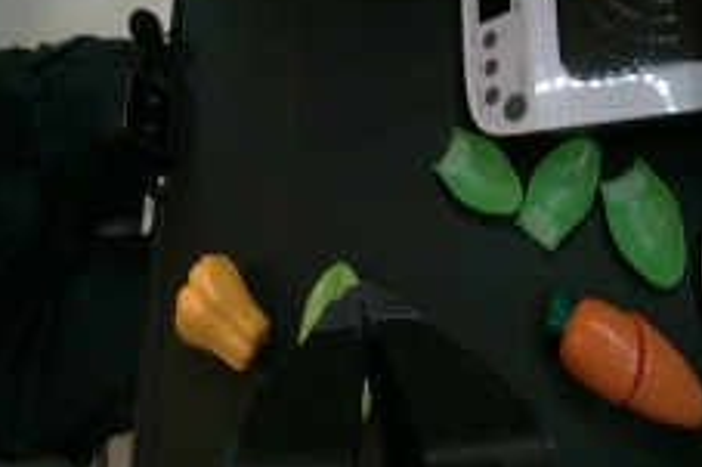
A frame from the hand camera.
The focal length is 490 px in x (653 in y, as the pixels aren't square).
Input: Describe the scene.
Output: A dark tabletop holds several toy-like vegetable pieces, including a yellow-orange pepper, an orange carrot and some green leaf-shaped pieces. Part of a white appliance with round buttons shows at the top right. A black gripper reaches in from the bottom, partly hiding another green piece.
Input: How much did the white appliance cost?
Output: I can't tell its price from the photo.
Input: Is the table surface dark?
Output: Yes, it's dark.
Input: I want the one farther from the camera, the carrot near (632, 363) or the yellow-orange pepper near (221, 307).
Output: yellow-orange pepper
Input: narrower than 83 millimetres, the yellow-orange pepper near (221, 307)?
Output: yes
